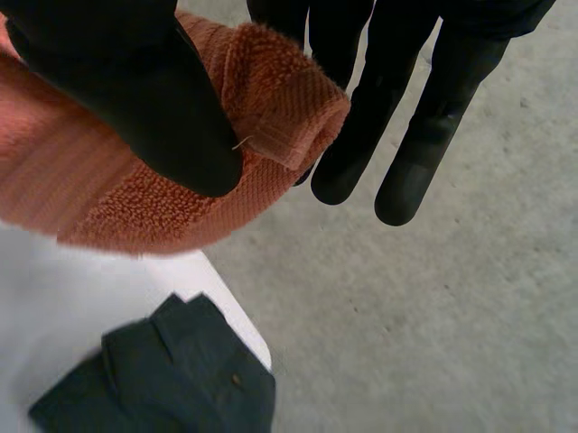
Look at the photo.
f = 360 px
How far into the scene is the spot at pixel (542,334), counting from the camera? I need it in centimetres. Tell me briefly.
Roughly 66.1cm from the viewpoint.
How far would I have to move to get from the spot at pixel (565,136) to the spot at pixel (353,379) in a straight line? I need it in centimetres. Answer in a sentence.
My estimate is 60.6cm.
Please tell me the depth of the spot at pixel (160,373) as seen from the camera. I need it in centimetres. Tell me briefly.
Looks like 35.6cm.
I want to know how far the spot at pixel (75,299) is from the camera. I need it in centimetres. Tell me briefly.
Somewhere near 43.8cm.
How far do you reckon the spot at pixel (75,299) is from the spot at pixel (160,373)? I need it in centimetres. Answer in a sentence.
It comes to 16.6cm.
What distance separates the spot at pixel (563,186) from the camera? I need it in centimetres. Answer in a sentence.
The spot at pixel (563,186) sits about 60.6cm away.
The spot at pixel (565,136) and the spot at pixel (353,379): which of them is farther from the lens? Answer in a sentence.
The spot at pixel (353,379) sits farther back.
